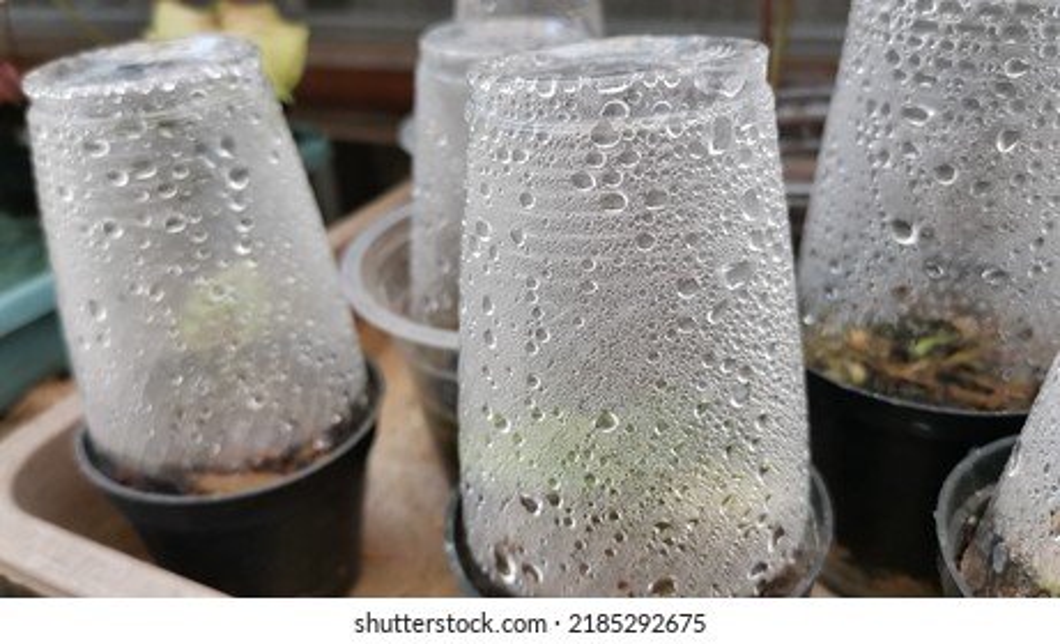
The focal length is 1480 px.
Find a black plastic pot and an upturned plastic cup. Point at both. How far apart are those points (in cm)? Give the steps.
Black plastic pot: at (486, 587), depth ~ 35.4 cm
Upturned plastic cup: at (631, 327), depth ~ 31.2 cm
Gap in the image plane ~ 7.0 cm
Depth gap = 35.4 - 31.2 = 4.2 cm
Straight-line distance = sqrt(gap in the image plane**2 + depth gap**2) = sqrt(7.0**2 + 4.2**2) = 8.2 cm
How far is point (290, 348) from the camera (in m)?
0.405
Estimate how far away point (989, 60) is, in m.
0.354
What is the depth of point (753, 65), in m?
0.318
